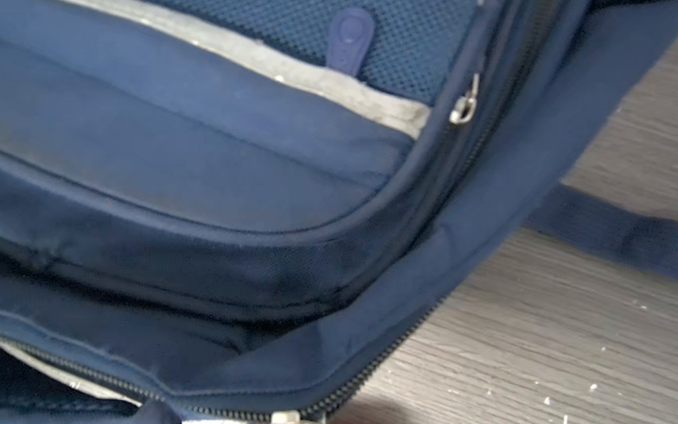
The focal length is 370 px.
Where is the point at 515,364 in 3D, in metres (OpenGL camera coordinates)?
(0.083, -0.068, -0.175)

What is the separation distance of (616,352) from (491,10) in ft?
0.515

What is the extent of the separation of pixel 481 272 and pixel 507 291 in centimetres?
1.4

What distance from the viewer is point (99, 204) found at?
0.100 metres

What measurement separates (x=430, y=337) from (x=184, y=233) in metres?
0.127

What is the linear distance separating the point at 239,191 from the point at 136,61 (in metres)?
0.047

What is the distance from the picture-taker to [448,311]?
0.583 feet

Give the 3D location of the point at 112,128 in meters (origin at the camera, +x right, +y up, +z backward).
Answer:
(-0.066, 0.022, -0.104)

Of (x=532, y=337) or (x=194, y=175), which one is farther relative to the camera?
(x=532, y=337)

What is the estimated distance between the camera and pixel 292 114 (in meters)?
0.099

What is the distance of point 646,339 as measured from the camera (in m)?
0.174

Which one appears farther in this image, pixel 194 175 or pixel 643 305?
pixel 643 305

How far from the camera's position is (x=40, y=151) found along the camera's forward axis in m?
0.102

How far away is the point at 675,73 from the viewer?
0.605 feet

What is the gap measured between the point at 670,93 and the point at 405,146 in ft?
0.519

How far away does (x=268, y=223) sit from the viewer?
0.323 feet

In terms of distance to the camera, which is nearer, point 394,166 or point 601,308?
point 394,166

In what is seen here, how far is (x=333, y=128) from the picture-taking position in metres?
0.099

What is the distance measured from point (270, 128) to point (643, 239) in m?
0.177

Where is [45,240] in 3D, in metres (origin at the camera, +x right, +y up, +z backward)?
(-0.088, -0.008, -0.101)

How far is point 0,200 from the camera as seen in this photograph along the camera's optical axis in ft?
0.335
